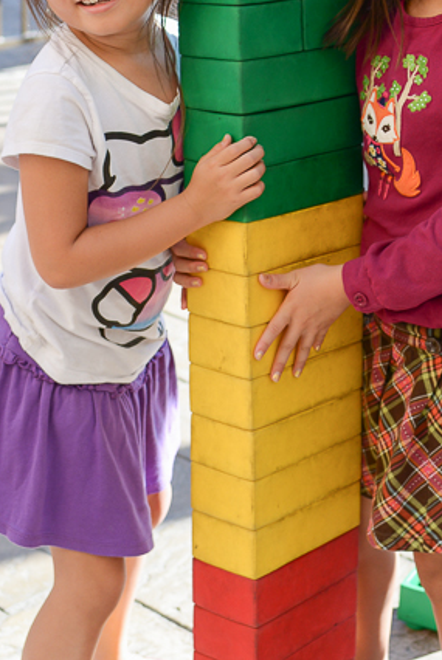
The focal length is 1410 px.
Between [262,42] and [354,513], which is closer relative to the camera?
[262,42]

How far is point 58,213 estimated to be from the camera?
197 centimetres

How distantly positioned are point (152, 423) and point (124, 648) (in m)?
0.58

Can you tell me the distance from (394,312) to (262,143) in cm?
34

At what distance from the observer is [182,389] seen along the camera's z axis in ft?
12.5

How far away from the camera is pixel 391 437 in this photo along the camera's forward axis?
7.32 ft

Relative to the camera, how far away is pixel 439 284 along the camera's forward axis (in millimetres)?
1975

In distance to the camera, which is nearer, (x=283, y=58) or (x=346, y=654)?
(x=283, y=58)

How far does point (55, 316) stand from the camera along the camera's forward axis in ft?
6.99

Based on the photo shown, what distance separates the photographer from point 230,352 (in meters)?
2.04

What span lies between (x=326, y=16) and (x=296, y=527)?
0.77m

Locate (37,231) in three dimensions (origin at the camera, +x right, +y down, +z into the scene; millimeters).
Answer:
(-255, -138, 1985)

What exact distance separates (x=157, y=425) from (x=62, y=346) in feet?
0.84

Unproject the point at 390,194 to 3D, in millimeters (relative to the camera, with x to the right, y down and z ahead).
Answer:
(255, -205, 2119)

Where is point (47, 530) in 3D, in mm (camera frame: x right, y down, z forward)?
(-260, 300, 2173)

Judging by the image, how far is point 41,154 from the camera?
193cm

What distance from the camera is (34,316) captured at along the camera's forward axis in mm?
2139

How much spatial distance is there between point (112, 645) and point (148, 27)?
3.76 feet

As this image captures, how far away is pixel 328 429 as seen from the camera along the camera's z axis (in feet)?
7.21

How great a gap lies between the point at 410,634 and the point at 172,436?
0.76 metres
